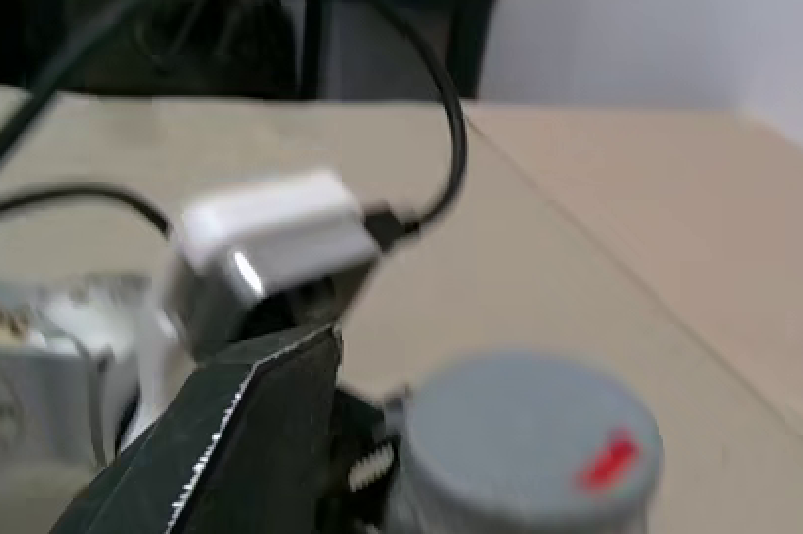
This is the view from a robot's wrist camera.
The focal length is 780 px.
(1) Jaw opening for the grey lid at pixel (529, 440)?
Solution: Around 51mm across.
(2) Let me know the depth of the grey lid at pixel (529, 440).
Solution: The grey lid at pixel (529, 440) sits about 152mm away.
